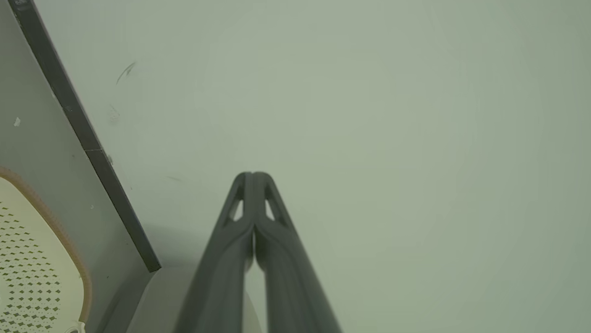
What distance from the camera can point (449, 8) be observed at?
0.456 meters

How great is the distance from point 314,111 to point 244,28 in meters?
0.195

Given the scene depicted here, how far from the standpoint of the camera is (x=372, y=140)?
1.963 ft

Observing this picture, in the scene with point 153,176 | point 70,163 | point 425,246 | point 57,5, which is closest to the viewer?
point 57,5

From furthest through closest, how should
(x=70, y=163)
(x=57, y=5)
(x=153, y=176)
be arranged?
1. (x=153, y=176)
2. (x=70, y=163)
3. (x=57, y=5)

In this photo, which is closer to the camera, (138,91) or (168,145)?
(138,91)

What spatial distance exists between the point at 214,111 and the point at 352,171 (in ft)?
1.007

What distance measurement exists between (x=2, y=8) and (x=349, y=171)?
0.711 metres

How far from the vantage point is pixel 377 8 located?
0.458 meters

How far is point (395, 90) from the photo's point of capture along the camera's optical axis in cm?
53.7

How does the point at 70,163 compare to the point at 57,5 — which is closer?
the point at 57,5

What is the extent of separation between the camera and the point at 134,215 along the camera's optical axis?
74.9 centimetres

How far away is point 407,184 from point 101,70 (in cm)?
65.1

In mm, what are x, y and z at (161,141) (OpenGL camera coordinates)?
(-285, 52, -610)

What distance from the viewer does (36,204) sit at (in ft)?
1.126

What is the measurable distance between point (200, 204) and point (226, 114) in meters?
0.261

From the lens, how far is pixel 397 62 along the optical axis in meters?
0.508

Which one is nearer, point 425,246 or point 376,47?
point 376,47

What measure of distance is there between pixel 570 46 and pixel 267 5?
0.474 meters

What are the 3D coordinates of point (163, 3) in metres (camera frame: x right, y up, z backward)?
(-0.214, 0.267, -0.446)

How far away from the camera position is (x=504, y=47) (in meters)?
0.487

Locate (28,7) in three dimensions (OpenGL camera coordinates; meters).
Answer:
(-0.470, 0.279, -0.438)

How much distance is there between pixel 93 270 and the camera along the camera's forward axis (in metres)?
0.633
